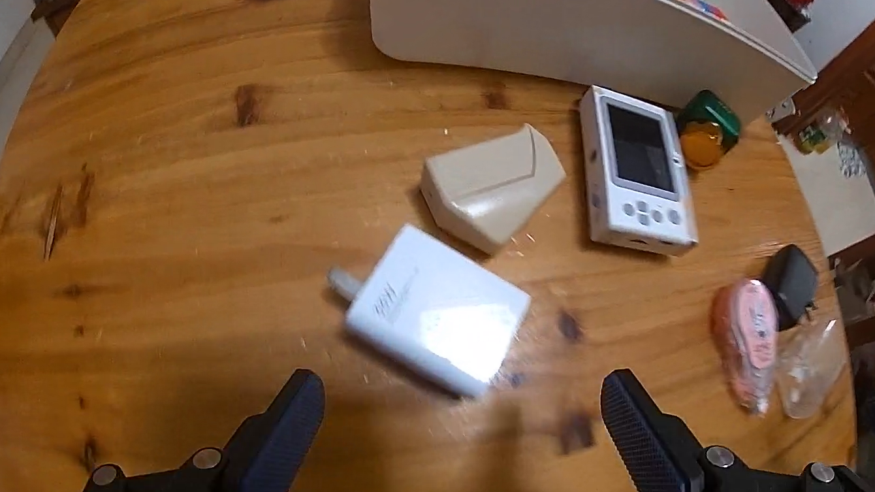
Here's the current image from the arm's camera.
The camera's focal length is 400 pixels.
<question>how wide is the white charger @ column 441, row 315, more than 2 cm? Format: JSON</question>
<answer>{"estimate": true}</answer>
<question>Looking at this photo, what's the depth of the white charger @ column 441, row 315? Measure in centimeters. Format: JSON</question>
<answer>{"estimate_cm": 13.6}</answer>
